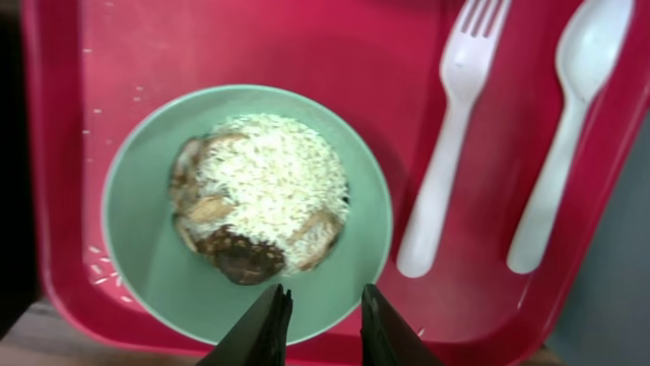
Distance of the red tray @ <123, 54> from the gripper fingertips?
[A] 58.4 cm
[B] 15.2 cm
[C] 29.8 cm
[D] 114.3 cm
B

